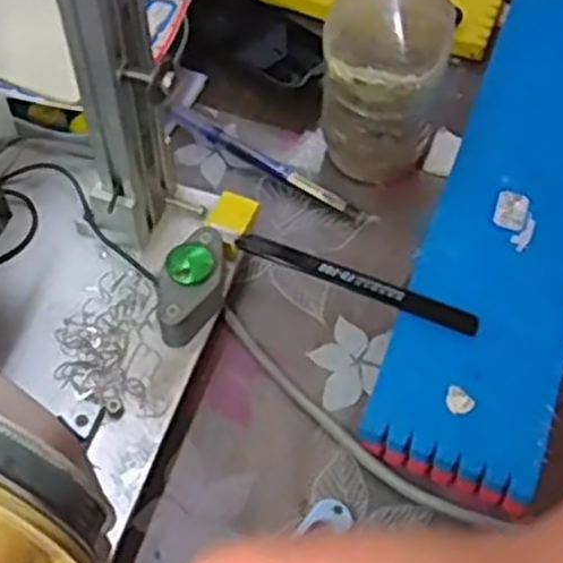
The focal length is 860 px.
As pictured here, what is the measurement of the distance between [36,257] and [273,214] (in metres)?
0.140

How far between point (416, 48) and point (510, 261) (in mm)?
125

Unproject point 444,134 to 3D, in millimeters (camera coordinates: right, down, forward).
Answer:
(101, -92, 541)

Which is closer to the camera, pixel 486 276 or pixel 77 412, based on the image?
pixel 77 412

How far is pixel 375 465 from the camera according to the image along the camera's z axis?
43.1 cm

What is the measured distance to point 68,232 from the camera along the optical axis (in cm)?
48.8

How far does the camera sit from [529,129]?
0.522 m

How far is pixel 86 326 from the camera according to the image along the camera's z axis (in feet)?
1.469

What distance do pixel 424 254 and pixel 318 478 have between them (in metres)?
0.129

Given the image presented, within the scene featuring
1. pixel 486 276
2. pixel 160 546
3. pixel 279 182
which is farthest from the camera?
pixel 279 182

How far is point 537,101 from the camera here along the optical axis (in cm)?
53.5

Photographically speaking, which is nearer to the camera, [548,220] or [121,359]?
[121,359]

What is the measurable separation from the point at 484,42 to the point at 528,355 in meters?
0.233

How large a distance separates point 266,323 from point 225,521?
0.104 metres

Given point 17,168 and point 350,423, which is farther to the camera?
point 17,168

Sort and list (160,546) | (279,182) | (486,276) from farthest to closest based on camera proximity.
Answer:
(279,182), (486,276), (160,546)

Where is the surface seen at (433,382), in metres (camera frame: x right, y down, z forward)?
(0.072, 0.047, 0.433)

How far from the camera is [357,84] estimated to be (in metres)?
0.453

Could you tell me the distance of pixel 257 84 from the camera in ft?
1.841

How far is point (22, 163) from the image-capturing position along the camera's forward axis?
0.498m

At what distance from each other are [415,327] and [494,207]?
92mm

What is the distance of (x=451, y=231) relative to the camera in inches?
18.88

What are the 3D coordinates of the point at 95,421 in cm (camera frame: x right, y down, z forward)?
(-8.8, 6.6, 41.6)
